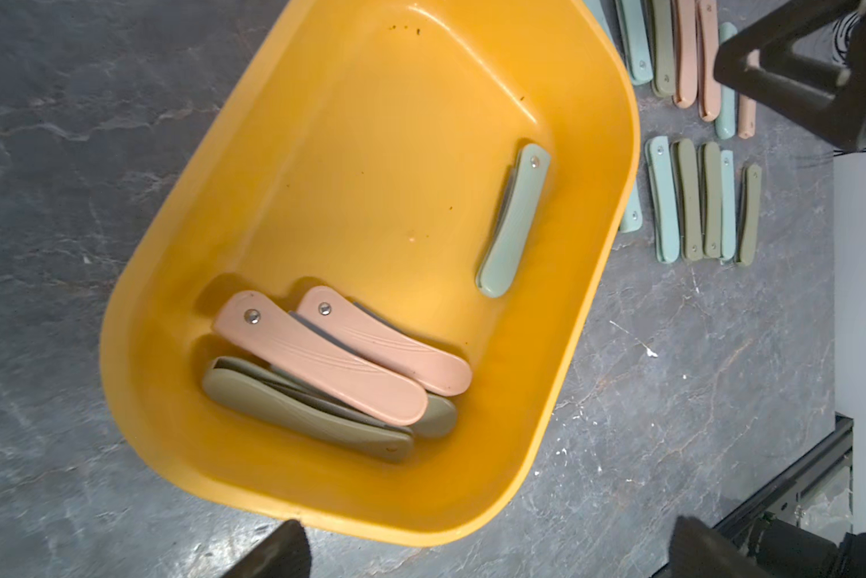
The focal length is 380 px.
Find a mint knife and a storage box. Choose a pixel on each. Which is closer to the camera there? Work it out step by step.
Mint knife: at (512, 220), depth ≈ 23.8 cm
Storage box: at (388, 148), depth ≈ 20.4 cm
Comparison: 20.4 < 23.8
Closer to the camera: storage box
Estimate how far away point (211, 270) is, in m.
0.17
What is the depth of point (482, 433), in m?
0.21
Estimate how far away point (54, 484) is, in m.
0.15
